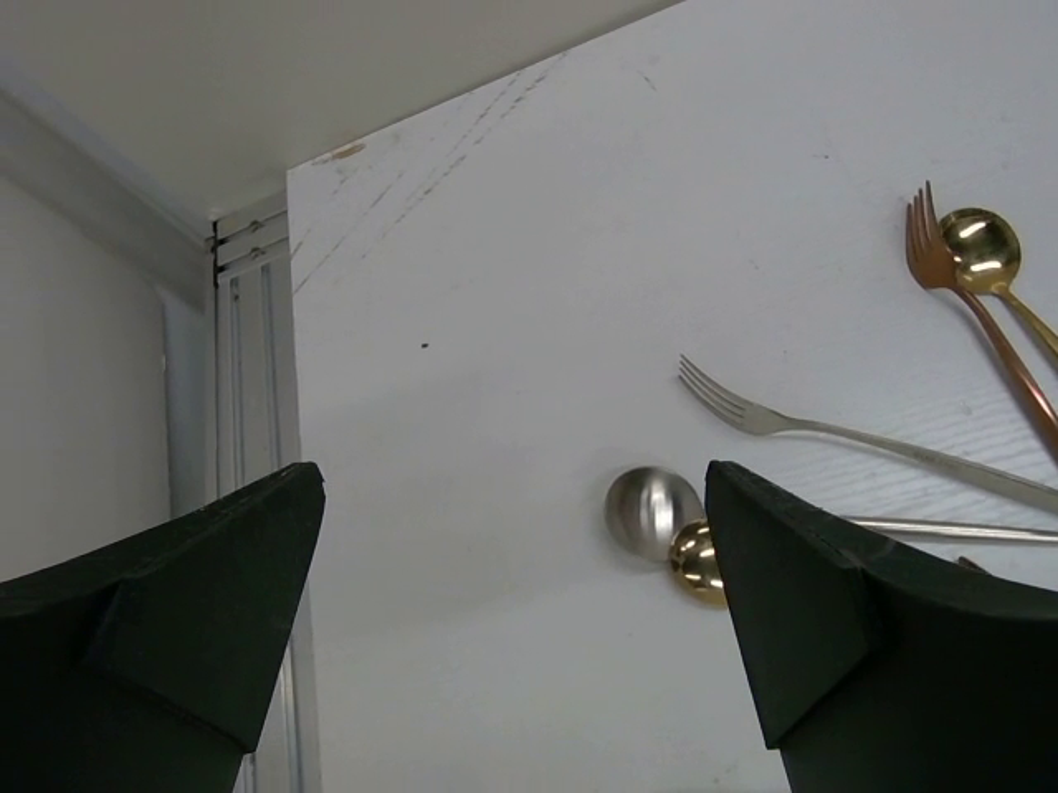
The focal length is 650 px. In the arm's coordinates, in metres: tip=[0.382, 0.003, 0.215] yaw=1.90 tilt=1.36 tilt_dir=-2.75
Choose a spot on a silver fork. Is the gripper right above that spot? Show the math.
Silver fork: pixel (754, 420)
Going straight down, the gripper lands at: (640, 609)
Error right in the picture ≈ 0.068 m
Error up in the picture ≈ 0.092 m
Picture right, in the arm's axes = (cos(yaw), sin(yaw)) = (cos(1.90), sin(1.90)) = (-0.323, 0.946)
Picture up, in the arm's axes = (-sin(yaw), cos(yaw)) = (-0.946, -0.323)
Move = error right * picture right + error up * picture up = 0.068 * (-0.323, 0.946) + 0.092 * (-0.946, -0.323) = (-0.109, 0.035) m
Goal = tip + move = (0.382, 0.003) + (-0.109, 0.035) = (0.273, 0.038) m
Length of the move = sqrt((-0.109)^2 + 0.035^2) = 0.114 m
Lined up (within 0.02 m)? 0.114 >= 0.02, so no
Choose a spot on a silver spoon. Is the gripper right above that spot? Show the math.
Silver spoon: pixel (655, 516)
Going straight down, the gripper lands at: (640, 609)
Error right in the picture ≈ 0.014 m
Error up in the picture ≈ 0.041 m
Picture right, in the arm's axes = (cos(yaw), sin(yaw)) = (cos(1.90), sin(1.90)) = (-0.323, 0.946)
Picture up, in the arm's axes = (-sin(yaw), cos(yaw)) = (-0.946, -0.323)
Move = error right * picture right + error up * picture up = 0.014 * (-0.323, 0.946) + 0.041 * (-0.946, -0.323) = (-0.043, 0.000) m
Goal = tip + move = (0.382, 0.003) + (-0.043, 0.000) = (0.339, 0.003) m
Length of the move = sqrt((-0.043)^2 + 0.000^2) = 0.043 m
Lined up (within 0.02 m)? 0.043 >= 0.02, so no
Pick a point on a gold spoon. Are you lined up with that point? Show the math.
Gold spoon: pixel (982, 240)
Going straight down, the gripper lands at: (640, 609)
Error right in the picture ≈ 0.192 m
Error up in the picture ≈ 0.166 m
Picture right, in the arm's axes = (cos(yaw), sin(yaw)) = (cos(1.90), sin(1.90)) = (-0.323, 0.946)
Picture up, in the arm's axes = (-sin(yaw), cos(yaw)) = (-0.946, -0.323)
Move = error right * picture right + error up * picture up = 0.192 * (-0.323, 0.946) + 0.166 * (-0.946, -0.323) = (-0.219, 0.128) m
Goal = tip + move = (0.382, 0.003) + (-0.219, 0.128) = (0.163, 0.131) m
Length of the move = sqrt((-0.219)^2 + 0.128^2) = 0.254 m
Lined up (within 0.02 m)? 0.254 >= 0.02, so no
